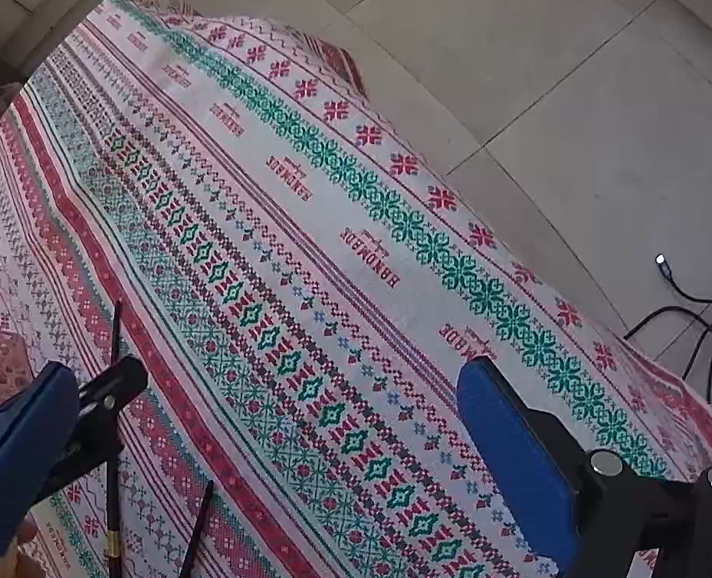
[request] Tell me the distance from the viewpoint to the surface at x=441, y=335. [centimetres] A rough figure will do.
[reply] Around 22 cm.
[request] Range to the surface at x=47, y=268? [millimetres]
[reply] About 320 mm from the camera.
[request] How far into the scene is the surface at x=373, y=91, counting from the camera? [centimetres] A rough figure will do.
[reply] Roughly 56 cm.
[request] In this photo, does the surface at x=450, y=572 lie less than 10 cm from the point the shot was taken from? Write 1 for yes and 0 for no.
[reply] 0
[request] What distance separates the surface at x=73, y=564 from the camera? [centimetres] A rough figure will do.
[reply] 26 cm or so.
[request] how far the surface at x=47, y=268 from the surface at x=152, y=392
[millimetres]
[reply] It's about 155 mm.
